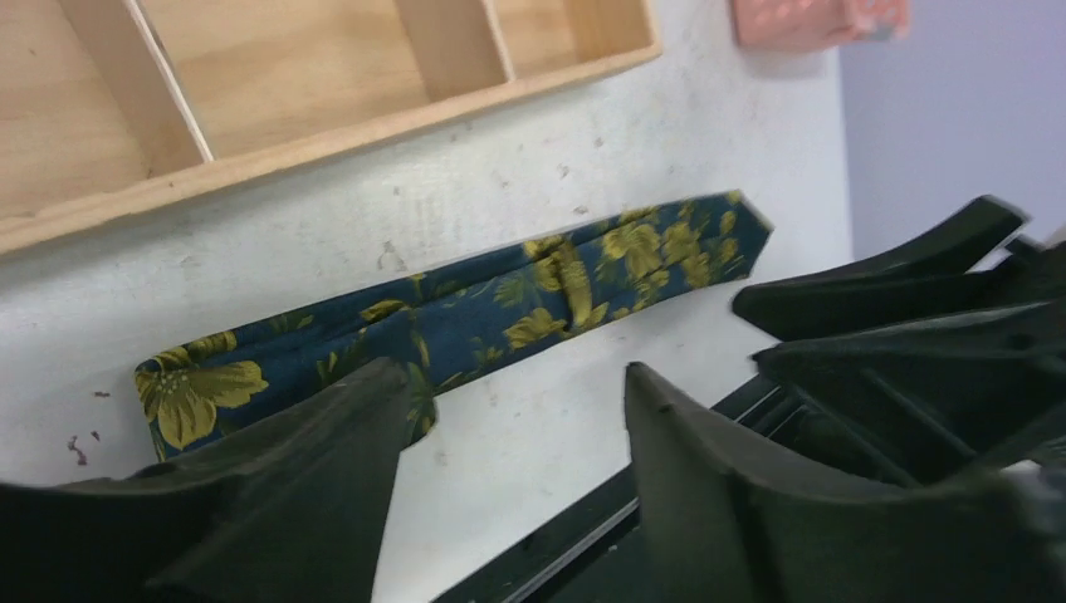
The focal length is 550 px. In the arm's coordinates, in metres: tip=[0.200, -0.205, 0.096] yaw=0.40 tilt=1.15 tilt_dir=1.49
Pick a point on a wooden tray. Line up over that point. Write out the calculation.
Wooden tray: pixel (171, 97)
Spot straight below the gripper: (357, 361)
Gap right in the picture ≈ -0.076 m
Gap up in the picture ≈ 0.064 m
Picture right, in the arm's axes = (cos(yaw), sin(yaw)) = (cos(0.40), sin(0.40)) = (0.921, 0.389)
Picture up, in the arm's axes = (-sin(yaw), cos(yaw)) = (-0.389, 0.921)
Move = gap right * picture right + gap up * picture up = -0.076 * (0.921, 0.389) + 0.064 * (-0.389, 0.921) = (-0.095, 0.029) m
Goal = tip + move = (0.200, -0.205) + (-0.095, 0.029) = (0.105, -0.176) m
Distance to move = sqrt((-0.095)^2 + 0.029^2) = 0.099 m
Lined up before the move (within 0.02 m)? 0.099 >= 0.02, so no
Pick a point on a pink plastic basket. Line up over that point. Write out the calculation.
Pink plastic basket: pixel (778, 24)
Spot straight below the gripper: (357, 361)
Gap right in the picture ≈ 0.311 m
Gap up in the picture ≈ 0.251 m
Picture right, in the arm's axes = (cos(yaw), sin(yaw)) = (cos(0.40), sin(0.40)) = (0.921, 0.389)
Picture up, in the arm's axes = (-sin(yaw), cos(yaw)) = (-0.389, 0.921)
Move = gap right * picture right + gap up * picture up = 0.311 * (0.921, 0.389) + 0.251 * (-0.389, 0.921) = (0.189, 0.352) m
Goal = tip + move = (0.200, -0.205) + (0.189, 0.352) = (0.389, 0.147) m
Distance to move = sqrt(0.189^2 + 0.352^2) = 0.400 m
Lined up before the move (within 0.02 m)? 0.400 >= 0.02, so no
